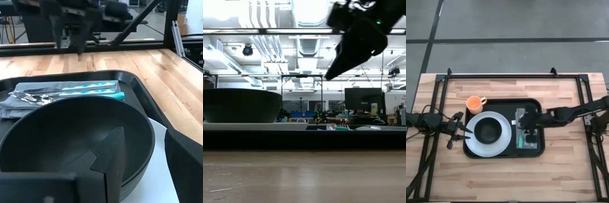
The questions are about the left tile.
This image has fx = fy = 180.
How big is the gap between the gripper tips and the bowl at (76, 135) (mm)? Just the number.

179

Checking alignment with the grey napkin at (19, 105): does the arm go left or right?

left

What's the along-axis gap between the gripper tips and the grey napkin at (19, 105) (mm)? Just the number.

225

